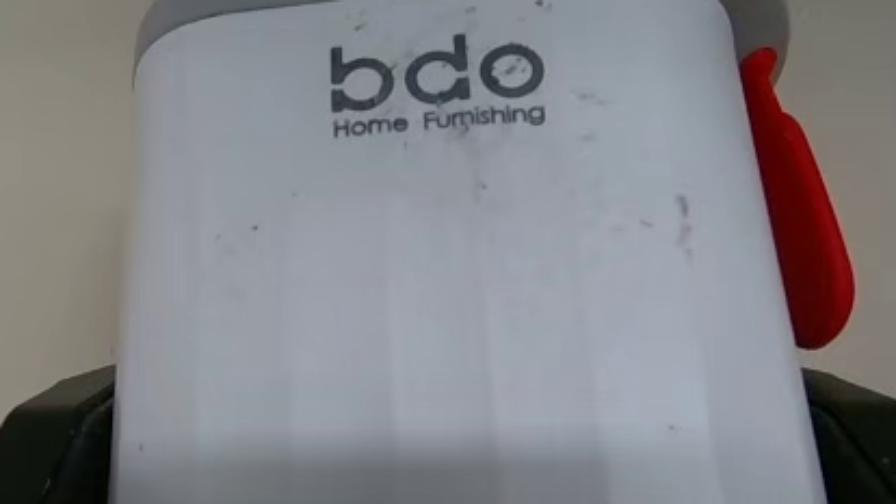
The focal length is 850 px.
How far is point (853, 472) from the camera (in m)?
0.069
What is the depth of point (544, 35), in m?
0.078
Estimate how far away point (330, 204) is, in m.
0.074
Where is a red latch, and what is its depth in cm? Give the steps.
Position in the image: (799, 230)
Edge pixels: (770, 49), (832, 341)
Apparent span = √((832 − 770)² + (341 − 49)²) = 299 px
Actual span ≈ 3.3 cm
Depth = focal length × actual span ÷ apparent span = 850 × 3.3 ÷ 299 = 9.4 cm
